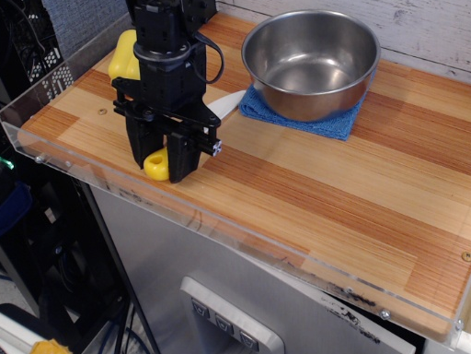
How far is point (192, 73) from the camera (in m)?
0.42
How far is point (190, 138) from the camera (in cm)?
42.5
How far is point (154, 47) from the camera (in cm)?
39.2
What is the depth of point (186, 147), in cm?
42.4
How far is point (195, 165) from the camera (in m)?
0.46
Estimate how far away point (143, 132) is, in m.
0.45
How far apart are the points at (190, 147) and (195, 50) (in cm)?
7.3
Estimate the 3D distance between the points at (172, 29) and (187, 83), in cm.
5.3
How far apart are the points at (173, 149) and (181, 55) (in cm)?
7.5
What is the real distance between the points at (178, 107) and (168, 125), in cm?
2.0
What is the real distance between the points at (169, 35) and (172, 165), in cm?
10.7
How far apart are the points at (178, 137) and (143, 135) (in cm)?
5.0
